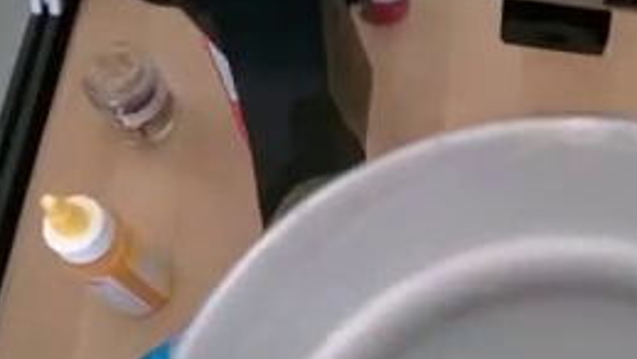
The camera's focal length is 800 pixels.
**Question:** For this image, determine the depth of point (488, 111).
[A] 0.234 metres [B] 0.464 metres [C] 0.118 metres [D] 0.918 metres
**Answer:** B

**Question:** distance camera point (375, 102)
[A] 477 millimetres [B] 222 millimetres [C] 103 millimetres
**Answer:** A

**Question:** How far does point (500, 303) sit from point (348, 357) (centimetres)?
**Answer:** 1.2 centimetres

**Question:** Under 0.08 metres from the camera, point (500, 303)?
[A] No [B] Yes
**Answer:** B

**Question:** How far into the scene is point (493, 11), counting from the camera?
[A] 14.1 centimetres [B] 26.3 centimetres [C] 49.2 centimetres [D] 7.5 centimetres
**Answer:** C

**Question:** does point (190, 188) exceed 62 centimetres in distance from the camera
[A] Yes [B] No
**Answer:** B

